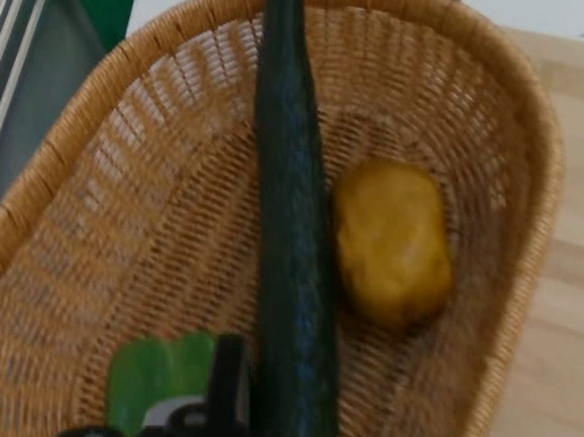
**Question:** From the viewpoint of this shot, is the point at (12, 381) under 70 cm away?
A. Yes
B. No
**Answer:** A

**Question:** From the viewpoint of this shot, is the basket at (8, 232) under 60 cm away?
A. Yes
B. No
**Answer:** A

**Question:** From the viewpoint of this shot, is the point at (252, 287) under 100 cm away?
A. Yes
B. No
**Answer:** A

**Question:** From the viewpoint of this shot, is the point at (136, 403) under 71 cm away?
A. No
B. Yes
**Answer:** B

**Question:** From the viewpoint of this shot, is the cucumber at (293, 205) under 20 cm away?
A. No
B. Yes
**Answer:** A

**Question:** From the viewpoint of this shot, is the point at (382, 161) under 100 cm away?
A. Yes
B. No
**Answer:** A

